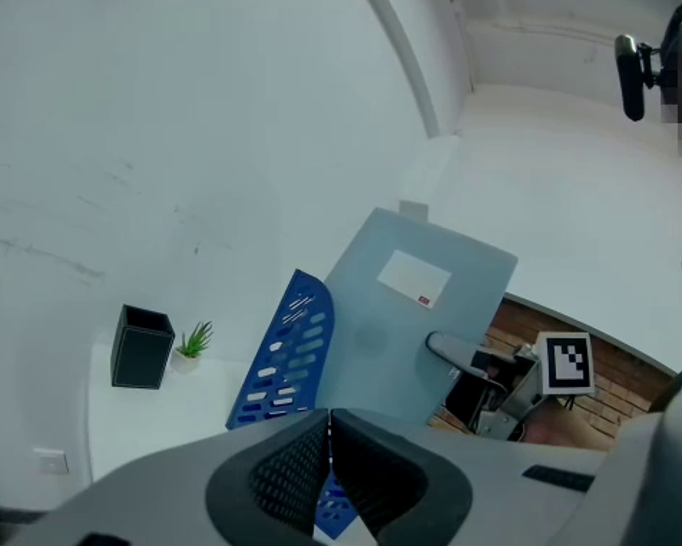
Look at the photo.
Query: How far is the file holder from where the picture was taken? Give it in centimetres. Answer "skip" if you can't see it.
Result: 28.4
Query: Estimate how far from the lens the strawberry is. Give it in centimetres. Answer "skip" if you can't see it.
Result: skip
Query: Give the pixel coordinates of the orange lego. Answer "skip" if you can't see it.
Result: skip
